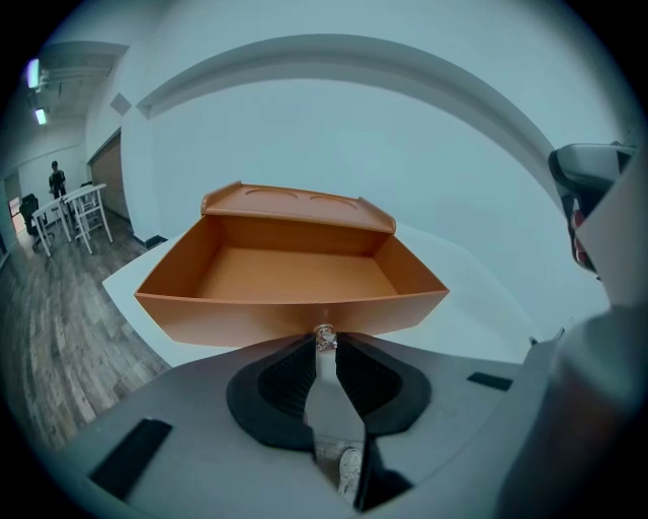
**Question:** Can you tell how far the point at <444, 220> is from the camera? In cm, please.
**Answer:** It's roughly 60.4 cm from the lens.

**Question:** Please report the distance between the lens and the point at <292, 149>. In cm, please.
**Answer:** It's roughly 57.8 cm from the lens.

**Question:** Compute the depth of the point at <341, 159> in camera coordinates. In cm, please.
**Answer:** I'd say 57.6 cm.

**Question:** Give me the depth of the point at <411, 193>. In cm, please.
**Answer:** 59.0 cm from the camera.

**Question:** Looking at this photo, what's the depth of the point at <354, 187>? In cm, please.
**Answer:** 62.7 cm.

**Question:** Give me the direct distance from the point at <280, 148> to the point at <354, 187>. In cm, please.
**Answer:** The distance is about 37.3 cm.

